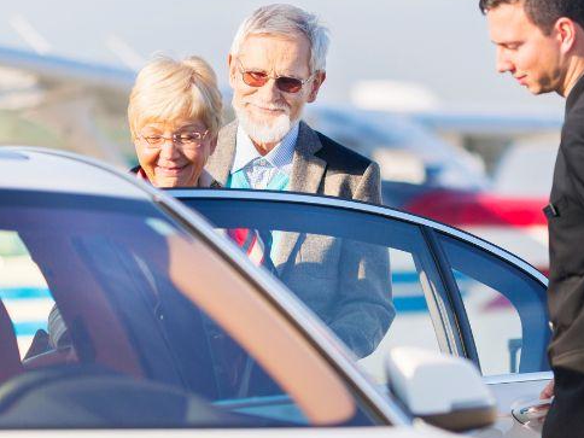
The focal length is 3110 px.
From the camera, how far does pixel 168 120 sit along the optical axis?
336 inches

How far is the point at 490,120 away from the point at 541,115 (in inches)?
44.5

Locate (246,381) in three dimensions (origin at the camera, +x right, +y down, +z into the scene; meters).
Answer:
(-0.09, 0.33, 6.22)

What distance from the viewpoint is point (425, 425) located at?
5.31 m

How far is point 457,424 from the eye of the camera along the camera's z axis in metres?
5.12

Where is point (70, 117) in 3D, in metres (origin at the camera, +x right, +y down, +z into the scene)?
(-2.37, -1.08, 33.28)

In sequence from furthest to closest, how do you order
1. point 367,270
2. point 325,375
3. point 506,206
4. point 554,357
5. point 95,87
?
point 95,87
point 506,206
point 367,270
point 554,357
point 325,375

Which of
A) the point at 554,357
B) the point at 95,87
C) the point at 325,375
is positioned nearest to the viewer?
the point at 325,375

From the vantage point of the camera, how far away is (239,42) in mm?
9078

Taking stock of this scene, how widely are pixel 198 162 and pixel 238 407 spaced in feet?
8.69

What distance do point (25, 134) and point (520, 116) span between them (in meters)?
12.7

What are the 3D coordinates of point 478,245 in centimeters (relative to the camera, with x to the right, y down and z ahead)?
(49, 7, 824)

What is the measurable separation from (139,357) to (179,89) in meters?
2.84

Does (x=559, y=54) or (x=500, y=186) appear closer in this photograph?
(x=559, y=54)

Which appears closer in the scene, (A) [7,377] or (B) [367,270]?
(A) [7,377]

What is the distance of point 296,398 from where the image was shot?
5291 mm

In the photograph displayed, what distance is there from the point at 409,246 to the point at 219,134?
1.30 meters

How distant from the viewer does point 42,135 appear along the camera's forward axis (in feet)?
136

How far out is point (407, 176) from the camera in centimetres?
3667

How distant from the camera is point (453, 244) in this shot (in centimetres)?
815

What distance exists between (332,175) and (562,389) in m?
2.25

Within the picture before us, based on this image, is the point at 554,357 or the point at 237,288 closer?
the point at 237,288

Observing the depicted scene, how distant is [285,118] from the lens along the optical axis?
888 centimetres
